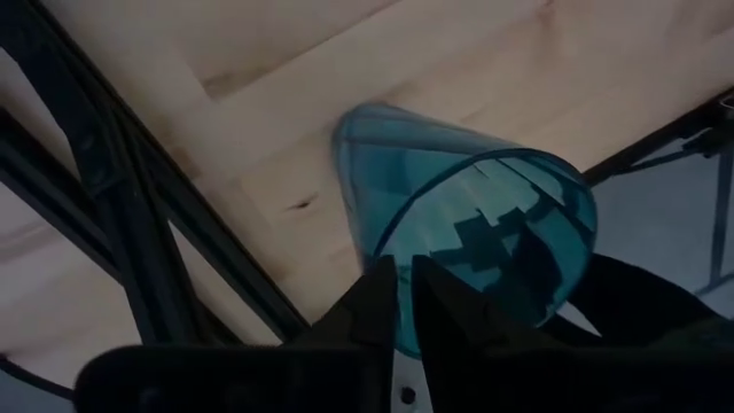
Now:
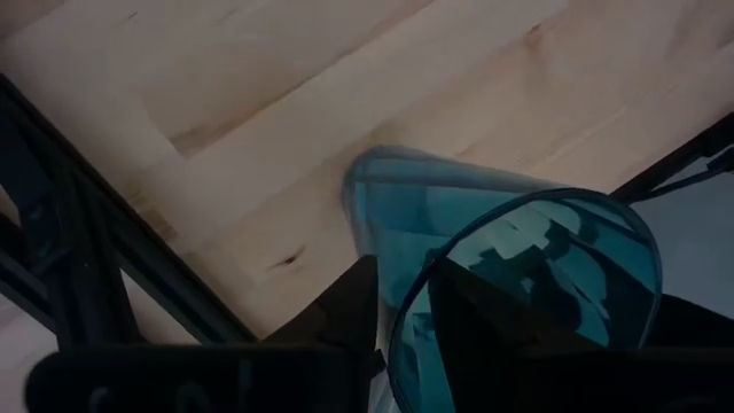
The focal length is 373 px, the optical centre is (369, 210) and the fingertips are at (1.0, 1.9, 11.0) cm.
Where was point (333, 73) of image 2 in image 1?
[352, 34]
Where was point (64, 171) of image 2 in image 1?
[106, 104]
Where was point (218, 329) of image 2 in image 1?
[246, 276]
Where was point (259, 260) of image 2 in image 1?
[275, 203]
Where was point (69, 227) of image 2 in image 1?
[118, 158]
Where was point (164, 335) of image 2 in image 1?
[196, 274]
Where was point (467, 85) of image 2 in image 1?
[477, 54]
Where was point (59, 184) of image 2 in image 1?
[103, 115]
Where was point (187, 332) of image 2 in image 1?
[218, 274]
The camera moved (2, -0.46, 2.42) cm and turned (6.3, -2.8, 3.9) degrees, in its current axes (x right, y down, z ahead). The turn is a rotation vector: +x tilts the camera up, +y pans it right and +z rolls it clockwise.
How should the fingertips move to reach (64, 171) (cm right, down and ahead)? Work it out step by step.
Same point in image 1: (106, 104)
Lens distortion: small
Corrected for the turn = (106, 104) rotated by (-6.3, 2.8, -3.9) degrees = (133, 166)
Parallax in x = 133 − 64 = 69 px
Pixels from centre = 133 − 369 = -236 px
Depth = (focal length × move right − pixels from centre × move ahead) ÷ parallax = (373 × 2 − (-236) × 2.42) ÷ 69 = (746 − (-571.12)) ÷ 69 = 1317.12 ÷ 69 = 19.1 cm
Right of the camera ≈ -15.9 cm
Down from the camera ≈ -2.0 cm
Offset = (right, down, depth) − fingertips = (-15.9, -2.0, 19.1) − (1.0, 1.9, 11.0) = (-16.9, -3.9, 8.1) cm
Between the fingers? no
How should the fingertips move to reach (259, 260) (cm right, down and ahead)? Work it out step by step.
Same point in image 1: (275, 203)
Lens distortion: small
Corrected for the turn = (275, 203) rotated by (-6.3, 2.8, -3.9) degrees = (295, 250)
Parallax in x = 295 − 259 = 36 px
Pixels from centre = 295 − 369 = -74 px
Depth = (focal length × move right − pixels from centre × move ahead) ÷ parallax = (373 × 2 − (-74) × 2.42) ÷ 36 = (746 − (-179.08)) ÷ 36 = 925.08 ÷ 36 = 25.7 cm
Right of the camera = (x − centre x) × depth ÷ focal length = (259 − 369) × 25.7 ÷ 373 = -7.6 cm
Down from the camera = (y − centre y) × depth ÷ focal length = (260 − 210) × 25.7 ÷ 373 = 3.4 cm
Offset = (right, down, depth) − fingertips = (-7.6, 3.4, 25.7) − (1.0, 1.9, 11.0) = (-8.6, 1.5, 14.7) cm
Between the fingers? no
